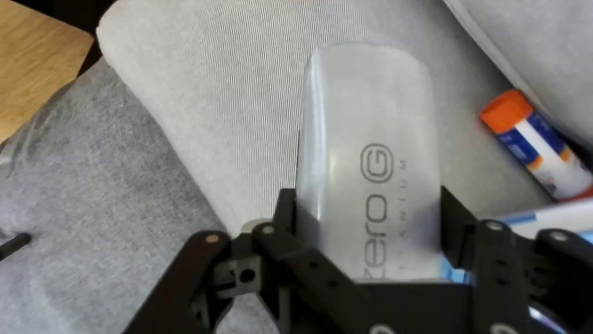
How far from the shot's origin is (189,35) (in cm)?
26.9

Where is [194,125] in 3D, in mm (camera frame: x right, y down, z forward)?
(-84, -35, 275)

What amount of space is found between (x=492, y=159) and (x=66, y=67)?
121.6 centimetres

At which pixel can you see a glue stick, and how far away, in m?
[533,144], 0.230 m

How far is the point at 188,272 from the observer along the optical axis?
97 millimetres

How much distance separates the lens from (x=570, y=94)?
200mm

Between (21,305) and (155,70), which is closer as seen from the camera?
(155,70)

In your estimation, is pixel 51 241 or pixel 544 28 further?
pixel 51 241

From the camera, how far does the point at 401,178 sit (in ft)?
0.48

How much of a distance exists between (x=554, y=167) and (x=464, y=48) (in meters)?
0.10

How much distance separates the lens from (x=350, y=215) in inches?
5.58

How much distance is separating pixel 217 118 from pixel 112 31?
12.9cm

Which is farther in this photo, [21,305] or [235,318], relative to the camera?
[21,305]

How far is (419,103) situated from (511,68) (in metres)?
0.11

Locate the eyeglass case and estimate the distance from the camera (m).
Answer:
(366, 116), 0.150 m

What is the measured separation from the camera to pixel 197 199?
45.5 cm

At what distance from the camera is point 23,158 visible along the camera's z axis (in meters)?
0.53

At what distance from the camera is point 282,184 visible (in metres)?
0.26

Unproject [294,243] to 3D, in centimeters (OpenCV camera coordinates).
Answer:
(-0.1, 2.5, 11.0)
